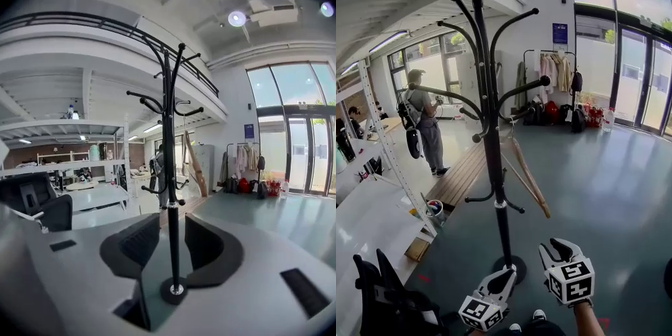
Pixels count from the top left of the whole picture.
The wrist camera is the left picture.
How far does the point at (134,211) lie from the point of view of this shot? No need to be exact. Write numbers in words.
One hundred eighteen centimetres.
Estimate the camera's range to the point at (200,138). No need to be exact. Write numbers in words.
Three hundred eighty-four centimetres.
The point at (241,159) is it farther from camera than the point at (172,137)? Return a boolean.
True
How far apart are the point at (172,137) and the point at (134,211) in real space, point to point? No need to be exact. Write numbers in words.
One hundred fourteen centimetres.
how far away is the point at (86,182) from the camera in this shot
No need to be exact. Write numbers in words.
Two hundred seventy-two centimetres.
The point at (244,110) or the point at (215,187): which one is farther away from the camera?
The point at (215,187).
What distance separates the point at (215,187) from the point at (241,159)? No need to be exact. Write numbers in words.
One hundred forty-seven centimetres.
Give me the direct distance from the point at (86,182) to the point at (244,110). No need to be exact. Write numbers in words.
Five hundred sixty-three centimetres.
